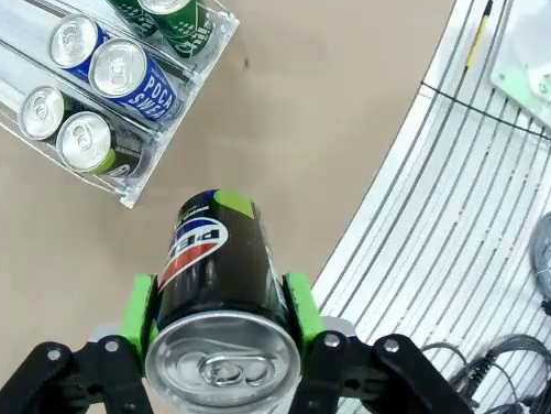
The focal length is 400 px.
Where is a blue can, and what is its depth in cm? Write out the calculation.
Pixel: (124, 74)
Edge pixels: (116, 103), (156, 63)
Span in the image = √((156 - 116)² + (103 - 63)²) = 57 px
Actual span ≈ 4.8 cm
Distance from the camera = focal length · actual span / span in the image = 400 · 4.8 / 57 = 33.7 cm
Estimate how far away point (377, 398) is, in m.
0.095
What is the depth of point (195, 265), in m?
0.133
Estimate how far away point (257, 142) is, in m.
0.433
